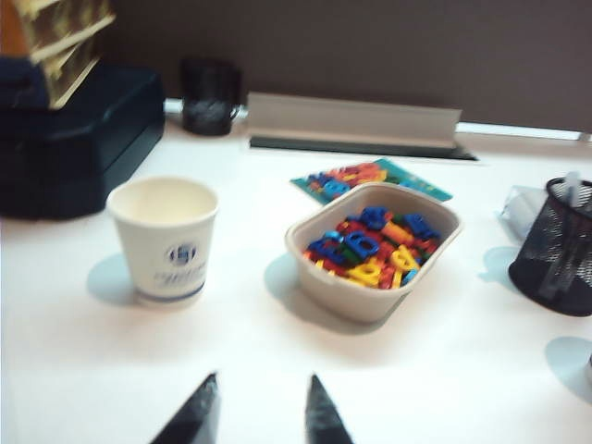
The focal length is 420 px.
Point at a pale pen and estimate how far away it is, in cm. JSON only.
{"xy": [572, 190], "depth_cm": 35.4}
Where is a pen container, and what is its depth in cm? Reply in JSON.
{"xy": [556, 250], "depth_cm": 37.2}
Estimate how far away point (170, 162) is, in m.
0.542
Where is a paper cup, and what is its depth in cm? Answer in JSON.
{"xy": [166, 236], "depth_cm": 27.5}
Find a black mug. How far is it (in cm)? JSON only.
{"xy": [211, 95], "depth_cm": 60.4}
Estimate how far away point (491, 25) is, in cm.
68.8
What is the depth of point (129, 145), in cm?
46.1
